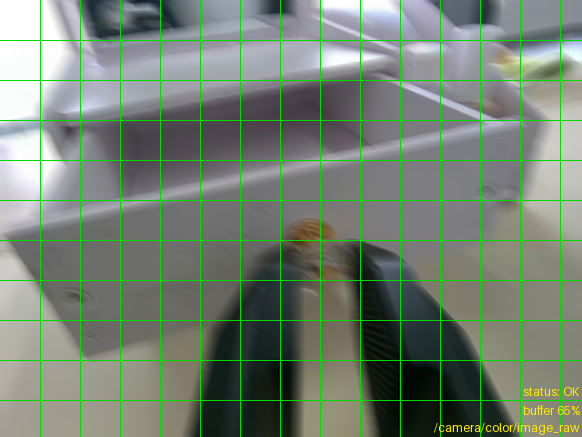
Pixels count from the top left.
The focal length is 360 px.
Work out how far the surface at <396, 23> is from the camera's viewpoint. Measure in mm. 306
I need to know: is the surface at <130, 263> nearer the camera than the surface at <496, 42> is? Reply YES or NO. YES
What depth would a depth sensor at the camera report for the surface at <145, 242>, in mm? 96
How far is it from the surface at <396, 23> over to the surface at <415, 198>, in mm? 257
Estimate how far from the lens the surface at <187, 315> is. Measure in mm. 112
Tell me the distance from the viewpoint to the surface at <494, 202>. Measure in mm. 125
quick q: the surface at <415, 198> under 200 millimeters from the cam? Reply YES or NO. YES
